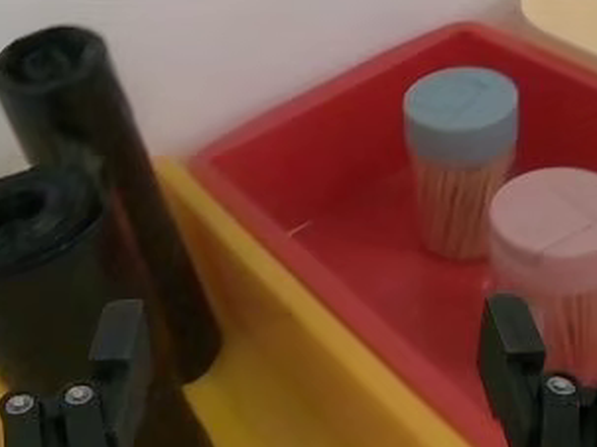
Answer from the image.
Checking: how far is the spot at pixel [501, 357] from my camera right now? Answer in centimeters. Somewhere near 16.2 cm.
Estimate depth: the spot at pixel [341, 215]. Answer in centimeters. I'd estimate 43.9 cm.
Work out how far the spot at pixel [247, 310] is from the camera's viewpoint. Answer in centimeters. About 34.8 cm.
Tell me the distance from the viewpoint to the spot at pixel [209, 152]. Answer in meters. 0.393 m from the camera.
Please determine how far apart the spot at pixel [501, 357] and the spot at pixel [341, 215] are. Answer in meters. Straight line: 0.279 m.
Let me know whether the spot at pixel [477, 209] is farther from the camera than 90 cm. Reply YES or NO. NO
